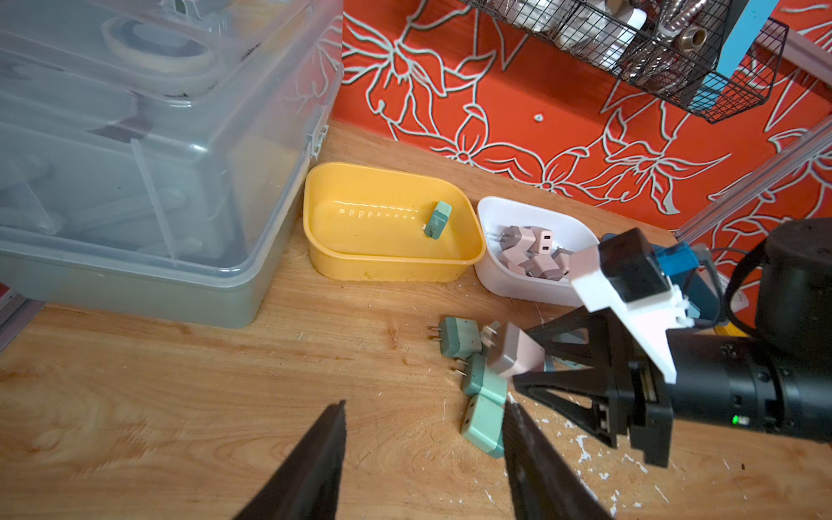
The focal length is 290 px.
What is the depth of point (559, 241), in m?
0.558
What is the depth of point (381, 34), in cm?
52.1
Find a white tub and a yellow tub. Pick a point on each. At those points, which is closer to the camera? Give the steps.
White tub: at (513, 285), depth ≈ 41.3 cm
Yellow tub: at (387, 265), depth ≈ 35.2 cm
Compare the depths: 35.2 < 41.3
Closer: yellow tub
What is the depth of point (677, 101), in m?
0.458
